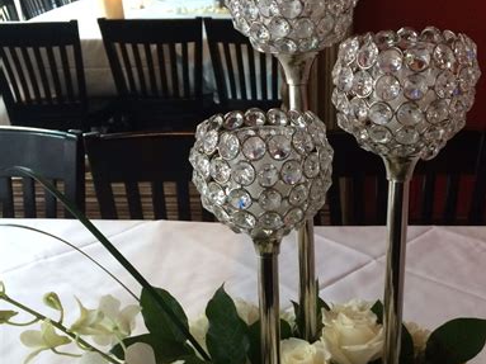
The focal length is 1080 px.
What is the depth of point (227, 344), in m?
0.975
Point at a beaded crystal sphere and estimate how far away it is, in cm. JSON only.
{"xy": [405, 89], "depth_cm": 89.9}
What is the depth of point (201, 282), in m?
1.500
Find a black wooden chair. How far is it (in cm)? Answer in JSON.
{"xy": [426, 183], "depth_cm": 174.9}
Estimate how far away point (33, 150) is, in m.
1.742
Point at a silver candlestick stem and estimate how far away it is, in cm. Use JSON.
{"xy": [305, 234], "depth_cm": 101.5}
